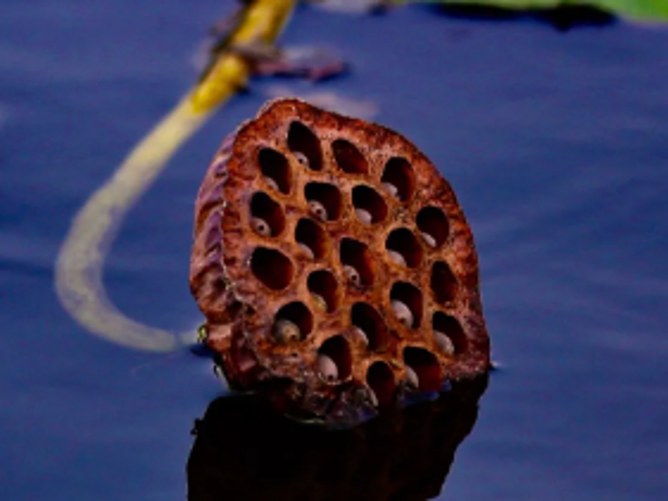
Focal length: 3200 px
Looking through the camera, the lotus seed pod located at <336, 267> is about 92.2 centimetres away.
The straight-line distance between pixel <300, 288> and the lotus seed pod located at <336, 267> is 1.3 centimetres.
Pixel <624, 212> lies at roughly 100.4 centimetres from the camera.
